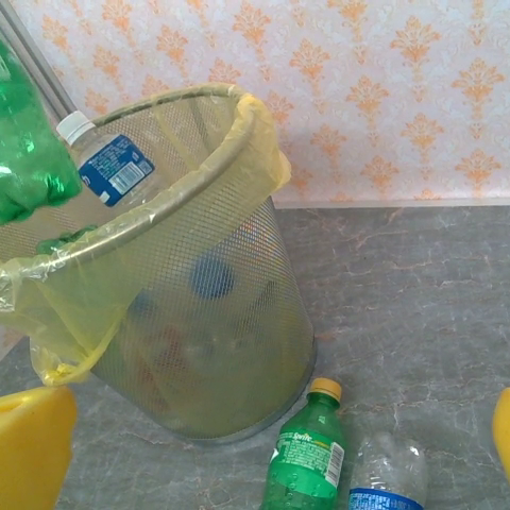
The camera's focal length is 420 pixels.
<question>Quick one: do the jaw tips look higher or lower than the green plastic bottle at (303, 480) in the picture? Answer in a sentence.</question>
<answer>The jaw tips are higher in the picture.</answer>
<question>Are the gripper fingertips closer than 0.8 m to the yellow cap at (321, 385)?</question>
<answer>Yes</answer>
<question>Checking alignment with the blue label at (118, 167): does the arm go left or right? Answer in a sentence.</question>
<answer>To reach the blue label at (118, 167), the hand has to go left.</answer>
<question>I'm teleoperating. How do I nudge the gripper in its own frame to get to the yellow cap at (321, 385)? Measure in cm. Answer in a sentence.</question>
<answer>The fingertips will meet the yellow cap at (321, 385) after a gripper-frame move of 3.5 cm to the right, 21.7 cm down and 23.4 cm forward.</answer>
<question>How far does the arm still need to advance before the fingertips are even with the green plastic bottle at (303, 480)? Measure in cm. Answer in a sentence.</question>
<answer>Looking down the gripper's axis, the fingertips are behind the green plastic bottle at (303, 480) by 14.5 cm.</answer>
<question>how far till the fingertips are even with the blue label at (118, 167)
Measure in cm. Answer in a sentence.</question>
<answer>Projected onto the approach axis, the distance from the fingertips to the blue label at (118, 167) comes to 32.2 cm.</answer>
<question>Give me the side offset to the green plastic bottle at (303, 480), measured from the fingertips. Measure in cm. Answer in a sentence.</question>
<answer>In the left-right direction, the green plastic bottle at (303, 480) is displaced from the claw by 1.4 cm to the right.</answer>
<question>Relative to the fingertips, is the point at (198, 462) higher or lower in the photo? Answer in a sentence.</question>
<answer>The point at (198, 462) is lower in the photo.</answer>
